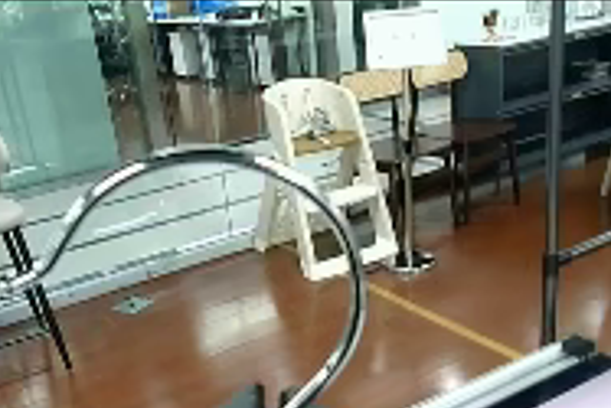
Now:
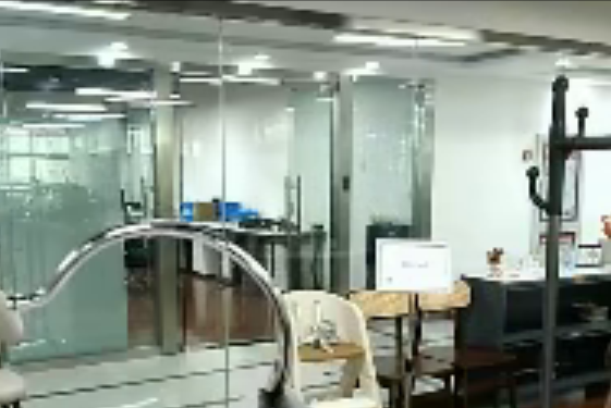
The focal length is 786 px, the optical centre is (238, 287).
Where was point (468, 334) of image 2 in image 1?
[466, 107]
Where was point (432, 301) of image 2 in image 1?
[427, 76]
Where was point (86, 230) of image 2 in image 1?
[56, 42]
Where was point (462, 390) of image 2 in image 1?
[462, 166]
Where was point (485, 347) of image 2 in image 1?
[483, 119]
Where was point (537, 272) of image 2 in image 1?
[535, 31]
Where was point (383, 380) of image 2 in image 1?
[382, 164]
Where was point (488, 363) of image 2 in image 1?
[487, 135]
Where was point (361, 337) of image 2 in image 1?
[355, 123]
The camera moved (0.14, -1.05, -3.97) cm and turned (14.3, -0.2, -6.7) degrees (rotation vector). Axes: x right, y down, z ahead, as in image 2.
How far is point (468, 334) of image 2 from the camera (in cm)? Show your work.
In image 1: (466, 107)
Lens distortion: small
Without the rotation = (466, 107) rotated by (-14.3, 0.2, 6.7) degrees = (472, 333)
Disparity in x = 472 - 468 = 4 px, too small to triangulate
Depth by eye ~ 440.9 cm
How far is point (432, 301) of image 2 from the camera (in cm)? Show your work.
In image 1: (427, 76)
Lens distortion: small
Without the rotation = (427, 76) rotated by (-14.3, 0.2, 6.7) degrees = (435, 299)
Disparity in x = 435 - 432 = 3 px, too small to triangulate
Depth by eye ~ 415.1 cm
